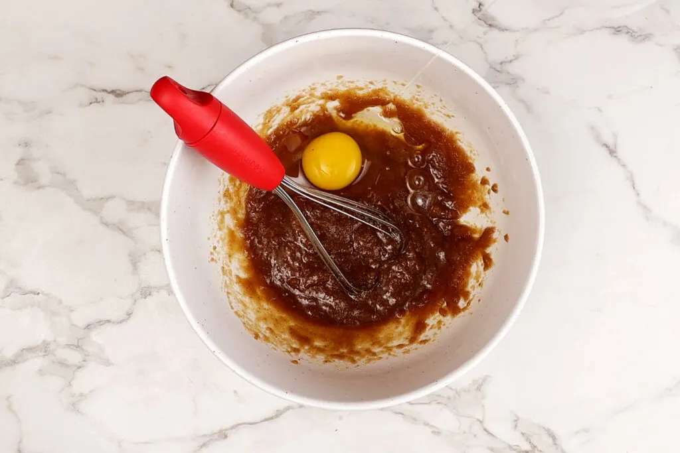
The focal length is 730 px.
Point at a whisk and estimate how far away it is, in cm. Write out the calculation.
Pixel: (256, 162)
Edge pixels: (154, 85), (401, 246)
Apparent size = √((401 − 154)² + (246 − 85)²) = 295 px
Real size ≈ 17.6 cm
Depth = focal length × real size / apparent size = 730 × 17.6 / 295 = 43.6 cm
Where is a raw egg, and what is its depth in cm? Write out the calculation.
Pixel: (332, 161)
Edge pixels: (305, 173), (360, 148)
Apparent size = √((360 − 305)² + (173 − 148)²) = 60 px
Real size ≈ 4.2 cm
Depth = focal length × real size / apparent size = 730 × 4.2 / 60 = 51.1 cm
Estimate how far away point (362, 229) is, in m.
0.531
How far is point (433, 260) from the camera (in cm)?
52.7
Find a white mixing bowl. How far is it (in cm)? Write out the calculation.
Pixel: (473, 130)
Edge pixels: (234, 369), (476, 75)
Apparent size = √((476 − 234)² + (369 − 75)²) = 381 px
Real size ≈ 25.2 cm
Depth = focal length × real size / apparent size = 730 × 25.2 / 381 = 48.3 cm
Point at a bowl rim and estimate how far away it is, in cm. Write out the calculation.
Pixel: (448, 375)
Edge pixels: (309, 405), (418, 41)
Apparent size = √((418 − 309)² + (405 − 41)²) = 380 px
Real size ≈ 24.1 cm
Depth = focal length × real size / apparent size = 730 × 24.1 / 380 = 46.3 cm
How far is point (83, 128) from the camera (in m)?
0.547
